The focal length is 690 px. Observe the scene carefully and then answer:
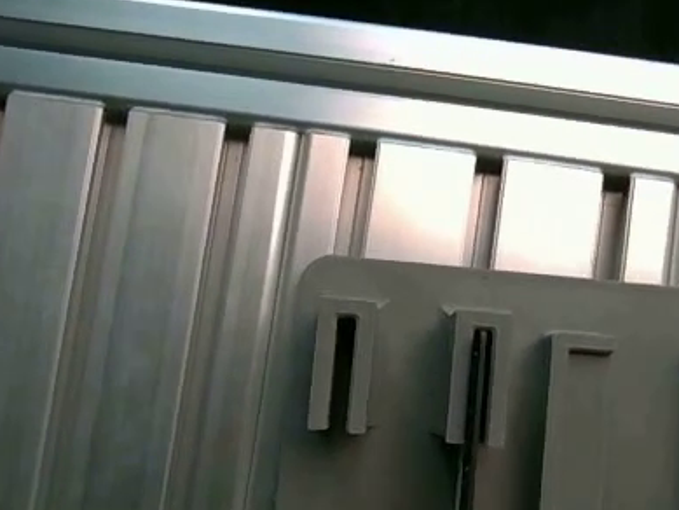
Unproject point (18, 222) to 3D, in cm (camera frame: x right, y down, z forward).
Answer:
(-9.8, -1.0, 21.5)

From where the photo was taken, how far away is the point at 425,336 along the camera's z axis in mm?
201

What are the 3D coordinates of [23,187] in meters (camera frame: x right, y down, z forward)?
(-0.097, -0.020, 0.217)

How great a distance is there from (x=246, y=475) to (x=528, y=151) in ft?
0.425

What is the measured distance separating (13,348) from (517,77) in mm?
174

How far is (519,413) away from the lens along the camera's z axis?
196 millimetres

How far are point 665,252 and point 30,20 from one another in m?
0.209

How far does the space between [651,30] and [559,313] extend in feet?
3.312

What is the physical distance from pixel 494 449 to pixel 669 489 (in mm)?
52

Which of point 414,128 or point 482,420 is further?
point 414,128

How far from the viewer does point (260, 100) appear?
0.718 feet

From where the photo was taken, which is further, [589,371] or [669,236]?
[669,236]

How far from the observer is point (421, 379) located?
0.199 meters

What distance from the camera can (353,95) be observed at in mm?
218

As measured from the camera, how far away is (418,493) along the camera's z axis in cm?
19.5

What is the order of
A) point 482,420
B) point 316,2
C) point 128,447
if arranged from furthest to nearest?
point 316,2 → point 128,447 → point 482,420

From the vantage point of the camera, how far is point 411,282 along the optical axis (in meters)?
0.204

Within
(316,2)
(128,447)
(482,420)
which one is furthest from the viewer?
(316,2)

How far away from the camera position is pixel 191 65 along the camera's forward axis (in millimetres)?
221

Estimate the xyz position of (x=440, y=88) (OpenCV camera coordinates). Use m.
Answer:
(0.031, -0.051, 0.217)

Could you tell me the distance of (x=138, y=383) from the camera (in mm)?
207

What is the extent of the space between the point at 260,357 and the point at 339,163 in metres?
0.064

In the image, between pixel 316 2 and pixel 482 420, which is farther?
pixel 316 2
